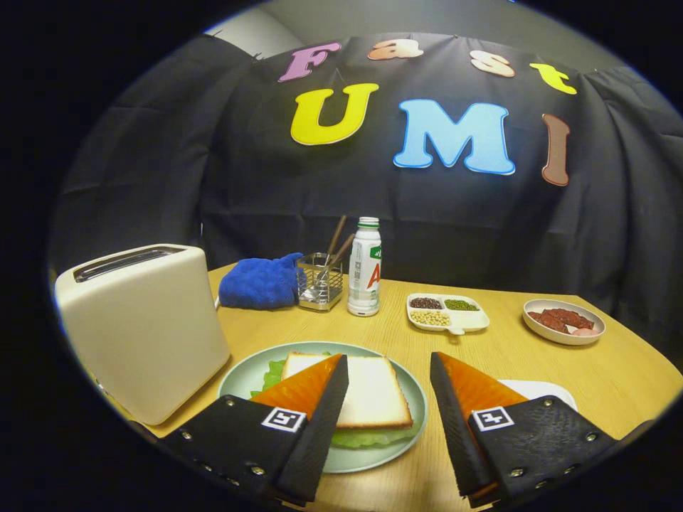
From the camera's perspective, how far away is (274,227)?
803 mm

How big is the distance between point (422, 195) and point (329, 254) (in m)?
0.34

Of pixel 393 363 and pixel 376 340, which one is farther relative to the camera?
pixel 376 340

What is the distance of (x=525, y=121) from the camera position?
1.442 feet

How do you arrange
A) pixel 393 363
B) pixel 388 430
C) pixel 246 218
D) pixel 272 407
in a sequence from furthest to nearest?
pixel 246 218 > pixel 393 363 > pixel 388 430 > pixel 272 407

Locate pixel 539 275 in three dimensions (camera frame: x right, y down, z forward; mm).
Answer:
(607, 65, 529)

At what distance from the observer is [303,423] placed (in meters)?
0.07

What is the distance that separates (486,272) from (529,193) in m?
0.32

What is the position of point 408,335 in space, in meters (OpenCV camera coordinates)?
(0.110, 0.156, 0.363)

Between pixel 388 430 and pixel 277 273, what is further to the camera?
pixel 277 273

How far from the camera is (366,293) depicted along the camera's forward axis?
17.03 inches

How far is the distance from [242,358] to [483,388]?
31.8 cm

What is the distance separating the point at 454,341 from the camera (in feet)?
1.07

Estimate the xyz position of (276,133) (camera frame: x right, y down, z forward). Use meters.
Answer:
(-0.277, -0.527, 0.750)

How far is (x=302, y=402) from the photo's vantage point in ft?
0.28

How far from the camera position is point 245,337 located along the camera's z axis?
34.9 centimetres

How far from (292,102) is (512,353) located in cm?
110.5

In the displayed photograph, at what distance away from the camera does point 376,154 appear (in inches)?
25.26

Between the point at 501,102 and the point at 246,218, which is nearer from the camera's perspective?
the point at 501,102

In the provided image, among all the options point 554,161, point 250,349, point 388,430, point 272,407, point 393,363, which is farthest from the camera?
point 554,161

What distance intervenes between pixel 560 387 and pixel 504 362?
0.11 metres

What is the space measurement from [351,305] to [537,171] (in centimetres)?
68.8

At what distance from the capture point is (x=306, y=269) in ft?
1.53
